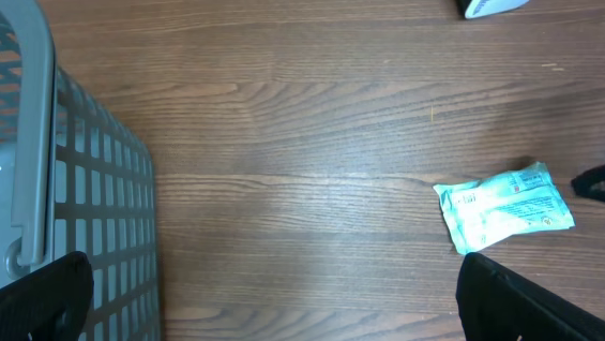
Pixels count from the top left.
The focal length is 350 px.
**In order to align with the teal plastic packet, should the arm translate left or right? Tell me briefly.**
Right, judging by the image.

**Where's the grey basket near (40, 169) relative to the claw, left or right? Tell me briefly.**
Left, as far as I can tell.

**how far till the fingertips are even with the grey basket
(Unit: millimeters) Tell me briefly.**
Roughly 75 millimetres ahead of the tips.

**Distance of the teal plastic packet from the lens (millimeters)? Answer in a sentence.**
The depth is 403 millimetres.

